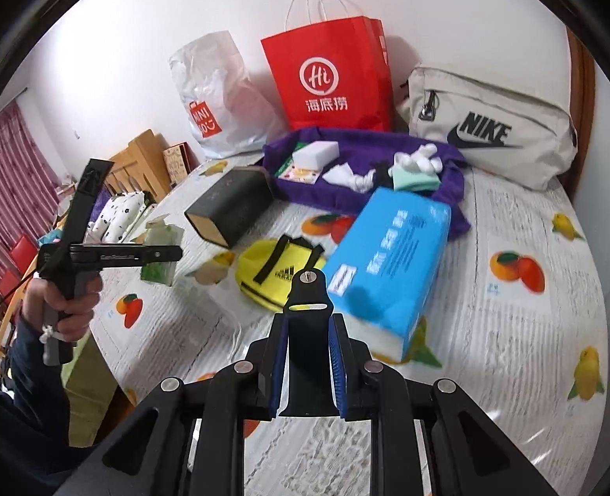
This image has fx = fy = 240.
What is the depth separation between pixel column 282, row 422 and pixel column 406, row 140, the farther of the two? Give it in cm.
22.0 cm
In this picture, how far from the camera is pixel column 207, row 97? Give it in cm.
43.0 cm
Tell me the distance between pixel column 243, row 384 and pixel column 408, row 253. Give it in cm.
16.3 cm
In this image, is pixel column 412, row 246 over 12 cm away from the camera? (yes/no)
yes
